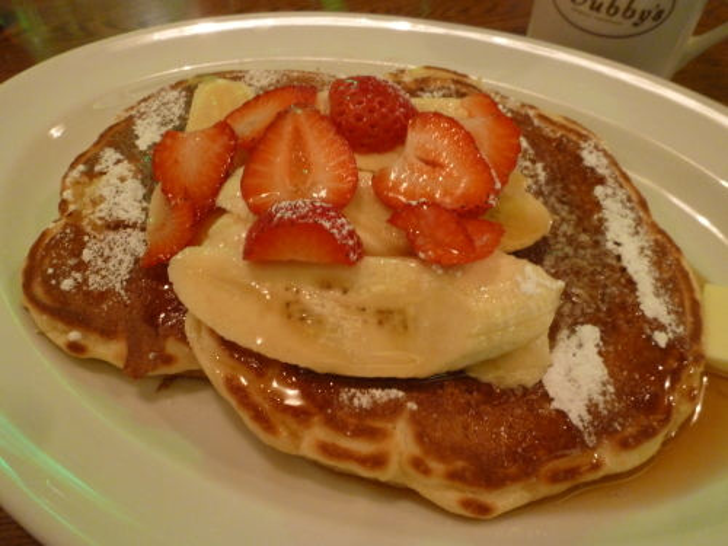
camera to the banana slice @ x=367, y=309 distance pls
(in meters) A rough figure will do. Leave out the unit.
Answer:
0.23
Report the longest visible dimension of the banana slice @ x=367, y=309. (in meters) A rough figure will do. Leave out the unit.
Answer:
0.11
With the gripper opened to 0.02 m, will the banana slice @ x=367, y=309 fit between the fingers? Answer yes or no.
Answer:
No.
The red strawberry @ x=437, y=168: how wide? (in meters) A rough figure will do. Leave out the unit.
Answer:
0.03
